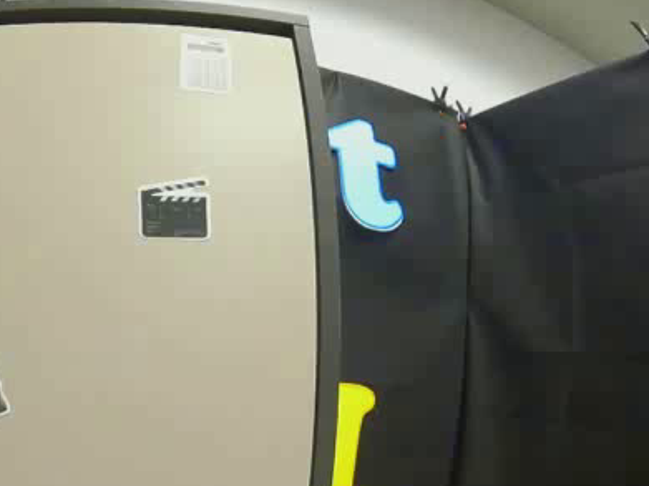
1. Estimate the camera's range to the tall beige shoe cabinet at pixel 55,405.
27.1 cm
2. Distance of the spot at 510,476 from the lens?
82.3 cm
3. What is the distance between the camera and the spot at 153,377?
29.7 cm
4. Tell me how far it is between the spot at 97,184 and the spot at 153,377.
14.2 cm
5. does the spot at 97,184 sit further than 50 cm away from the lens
no
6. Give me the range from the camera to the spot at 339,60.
116.6 cm
